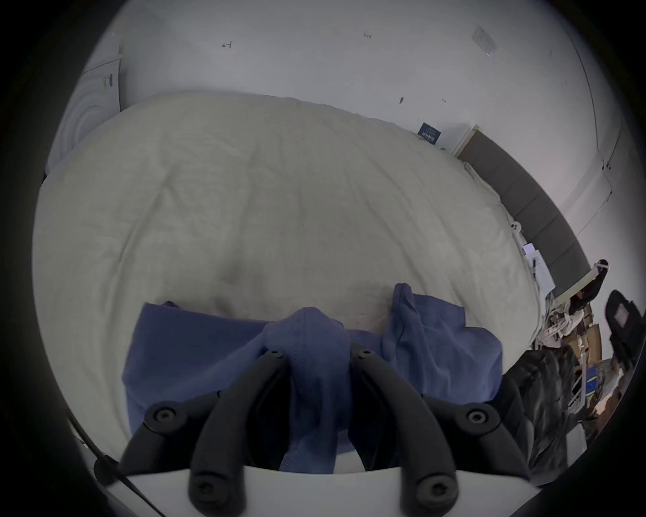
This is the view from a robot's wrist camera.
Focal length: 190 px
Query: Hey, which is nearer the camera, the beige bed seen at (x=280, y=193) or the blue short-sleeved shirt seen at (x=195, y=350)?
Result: The blue short-sleeved shirt is closer to the camera.
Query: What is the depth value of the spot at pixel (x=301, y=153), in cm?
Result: The camera is 33.2 cm from the spot at pixel (x=301, y=153).
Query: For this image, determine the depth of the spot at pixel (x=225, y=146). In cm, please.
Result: Somewhere near 28.3 cm.
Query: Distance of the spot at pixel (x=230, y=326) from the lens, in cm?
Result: Approximately 12.8 cm.
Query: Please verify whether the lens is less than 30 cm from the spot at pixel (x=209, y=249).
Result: yes
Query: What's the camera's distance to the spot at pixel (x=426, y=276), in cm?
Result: It's about 25.5 cm away.
